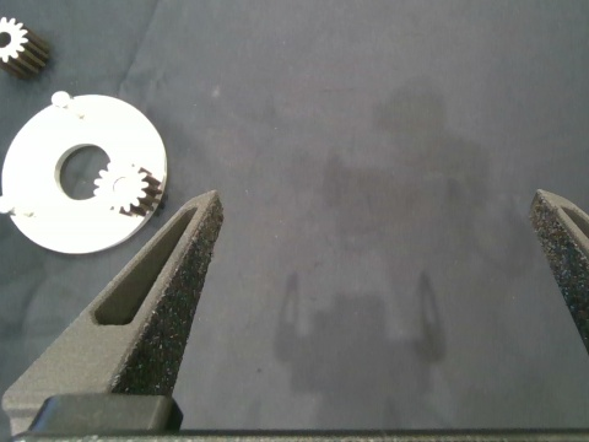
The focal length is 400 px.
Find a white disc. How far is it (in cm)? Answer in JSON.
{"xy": [73, 226], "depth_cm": 32.9}
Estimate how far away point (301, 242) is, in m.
0.331
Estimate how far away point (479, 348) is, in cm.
31.5
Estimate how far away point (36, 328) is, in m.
0.323
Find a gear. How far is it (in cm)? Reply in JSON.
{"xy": [12, 47], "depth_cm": 33.6}
